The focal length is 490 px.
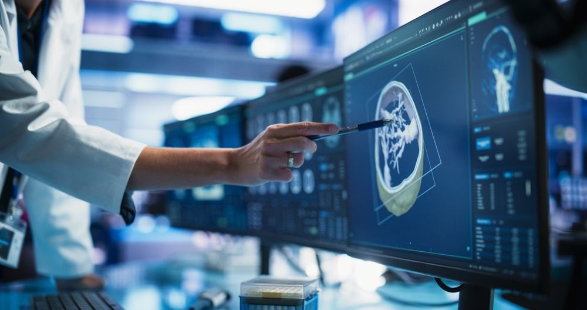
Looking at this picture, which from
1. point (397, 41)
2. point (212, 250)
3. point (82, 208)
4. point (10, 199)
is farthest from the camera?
point (212, 250)

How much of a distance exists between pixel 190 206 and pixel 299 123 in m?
1.17

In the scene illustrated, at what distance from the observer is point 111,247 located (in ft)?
14.7

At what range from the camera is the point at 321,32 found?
4.95 m

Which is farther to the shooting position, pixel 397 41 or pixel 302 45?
pixel 302 45

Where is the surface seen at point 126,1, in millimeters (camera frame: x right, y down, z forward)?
(-1410, -1294, 4164)

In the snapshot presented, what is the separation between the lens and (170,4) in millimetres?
4172

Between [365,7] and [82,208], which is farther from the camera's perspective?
[365,7]

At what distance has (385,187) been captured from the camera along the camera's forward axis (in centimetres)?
89

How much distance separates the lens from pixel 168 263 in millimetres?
2135

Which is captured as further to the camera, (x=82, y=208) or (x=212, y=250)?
(x=212, y=250)

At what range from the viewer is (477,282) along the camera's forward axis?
2.23 feet

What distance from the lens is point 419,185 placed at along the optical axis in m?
0.80

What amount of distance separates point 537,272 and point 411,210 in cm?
25

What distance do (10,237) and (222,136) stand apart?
2.40 feet

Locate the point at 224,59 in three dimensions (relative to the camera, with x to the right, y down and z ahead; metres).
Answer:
(-0.59, -0.82, 4.23)

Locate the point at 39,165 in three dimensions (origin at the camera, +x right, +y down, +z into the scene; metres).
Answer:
(-0.49, 0.02, 0.95)

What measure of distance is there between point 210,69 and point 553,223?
10.0 ft

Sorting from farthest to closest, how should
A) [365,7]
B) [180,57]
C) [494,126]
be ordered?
[180,57]
[365,7]
[494,126]

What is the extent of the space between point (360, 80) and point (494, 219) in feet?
1.40

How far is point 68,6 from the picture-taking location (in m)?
1.46

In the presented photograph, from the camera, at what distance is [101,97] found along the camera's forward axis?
604cm

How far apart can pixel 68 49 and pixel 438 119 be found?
1.18m
